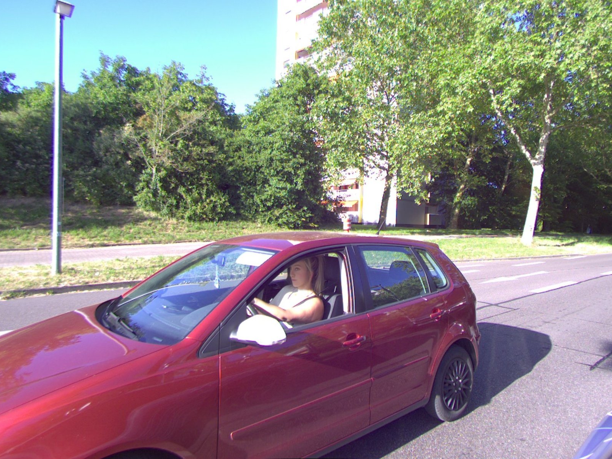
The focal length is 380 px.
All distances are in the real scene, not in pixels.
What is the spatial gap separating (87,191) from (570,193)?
171 feet

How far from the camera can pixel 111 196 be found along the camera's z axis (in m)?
19.3

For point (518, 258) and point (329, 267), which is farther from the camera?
point (518, 258)

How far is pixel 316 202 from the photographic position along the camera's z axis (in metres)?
24.0

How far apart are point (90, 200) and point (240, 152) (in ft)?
27.1

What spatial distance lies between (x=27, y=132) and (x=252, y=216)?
39.0ft

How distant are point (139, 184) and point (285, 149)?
841 centimetres

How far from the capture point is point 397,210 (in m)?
44.7

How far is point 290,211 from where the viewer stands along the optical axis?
72.5ft

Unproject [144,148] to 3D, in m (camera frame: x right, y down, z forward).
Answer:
(-8.36, -4.02, 19.78)

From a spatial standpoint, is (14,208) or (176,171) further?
(176,171)

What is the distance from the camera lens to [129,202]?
64.8 ft

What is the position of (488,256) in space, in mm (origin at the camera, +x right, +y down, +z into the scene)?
(8258, 1193, 16994)

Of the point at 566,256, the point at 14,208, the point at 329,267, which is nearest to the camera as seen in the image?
the point at 329,267

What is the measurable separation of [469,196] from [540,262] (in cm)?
2485

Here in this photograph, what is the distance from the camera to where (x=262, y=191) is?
22.0m

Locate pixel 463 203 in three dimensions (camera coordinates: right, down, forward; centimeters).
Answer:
(1575, -249, 3767)

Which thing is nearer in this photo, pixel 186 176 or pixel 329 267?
pixel 329 267

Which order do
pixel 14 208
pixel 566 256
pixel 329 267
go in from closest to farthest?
1. pixel 329 267
2. pixel 14 208
3. pixel 566 256

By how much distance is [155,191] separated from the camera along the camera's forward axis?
19542 millimetres

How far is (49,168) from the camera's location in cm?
1862

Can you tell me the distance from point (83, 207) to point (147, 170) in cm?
334

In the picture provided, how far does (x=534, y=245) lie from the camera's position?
21.0 meters
